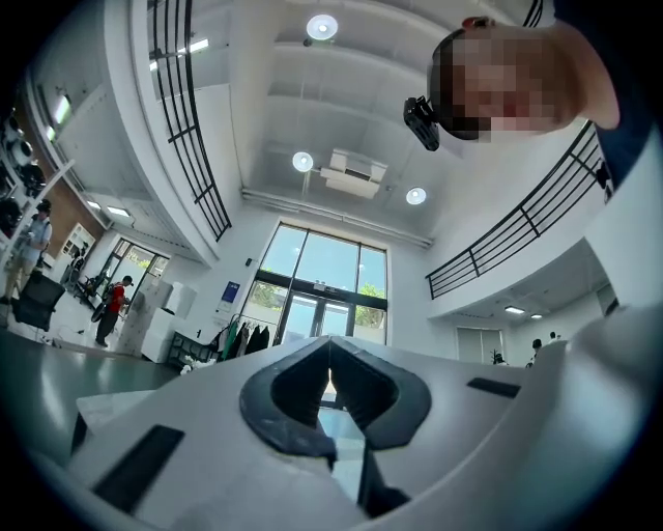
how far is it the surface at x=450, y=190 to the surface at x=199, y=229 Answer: ~688.8cm
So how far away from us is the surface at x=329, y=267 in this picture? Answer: ~442.9cm
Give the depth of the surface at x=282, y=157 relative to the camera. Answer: ~412.9cm
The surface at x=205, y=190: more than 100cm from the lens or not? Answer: yep
